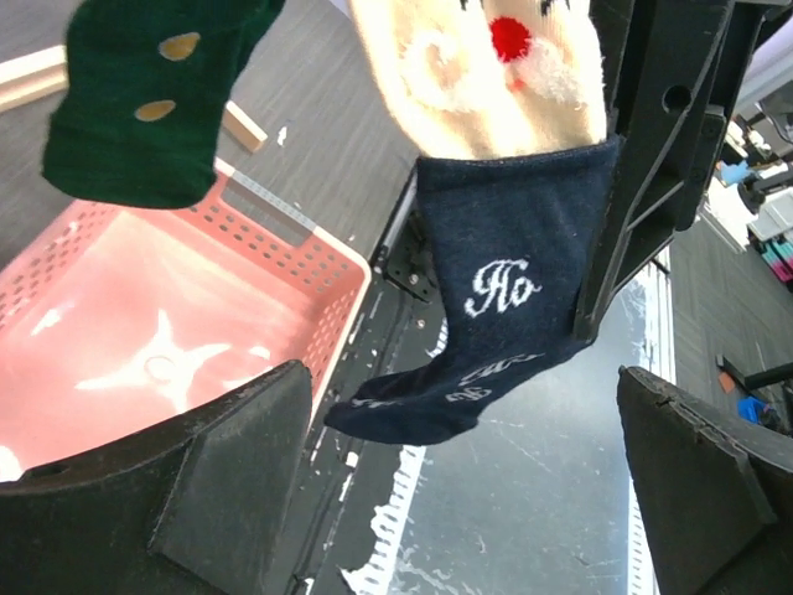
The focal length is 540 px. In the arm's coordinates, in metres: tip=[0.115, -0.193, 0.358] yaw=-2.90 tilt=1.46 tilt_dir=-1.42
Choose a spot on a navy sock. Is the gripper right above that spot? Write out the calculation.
Navy sock: at (508, 210)
Where the gripper would land: (159, 526)
Error right in the image ≈ -0.009 m, after correcting for the viewing angle (in raw pixels, the point is right of the landing spot)
Error up in the image ≈ 0.031 m
Image right, in the arm's axes = (cos(yaw), sin(yaw)) = (cos(-2.90), sin(-2.90)) = (-0.971, -0.239)
Image up, in the arm's axes = (-sin(yaw), cos(yaw)) = (0.239, -0.971)
Move = error right × image right + error up × image up = -0.009 × (-0.971, -0.239) + 0.031 × (0.239, -0.971) = (0.016, -0.028) m
New position = tip + move = (0.115, -0.193) + (0.016, -0.028) = (0.131, -0.221) m
Distance to move = √(0.016² + (-0.028)²) = 0.032 m
Lined up (within 0.02 m)? 0.032 ≥ 0.02, so no
